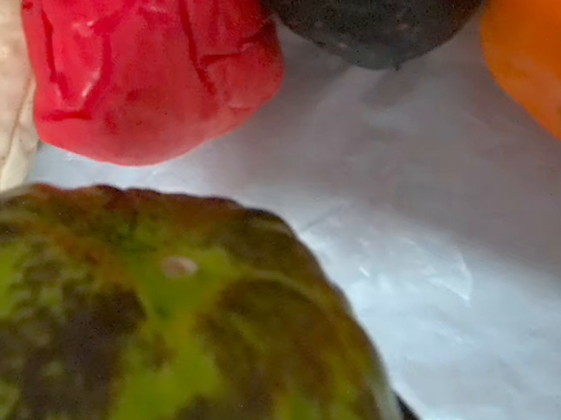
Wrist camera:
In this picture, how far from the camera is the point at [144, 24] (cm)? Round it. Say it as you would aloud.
thirteen centimetres
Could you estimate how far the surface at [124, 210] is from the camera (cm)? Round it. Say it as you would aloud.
eight centimetres
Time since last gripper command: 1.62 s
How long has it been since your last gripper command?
1.62 s
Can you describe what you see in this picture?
Several colourful items that look like fruit or vegetables sit on a pale, shiny surface, with a large mottled green and dark one closest to me.
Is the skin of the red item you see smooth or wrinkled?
Wrinkled
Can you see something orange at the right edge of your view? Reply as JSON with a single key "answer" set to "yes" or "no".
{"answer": "yes"}
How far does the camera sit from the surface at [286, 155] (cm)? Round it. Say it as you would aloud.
nineteen centimetres
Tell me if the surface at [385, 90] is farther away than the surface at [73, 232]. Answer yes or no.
yes
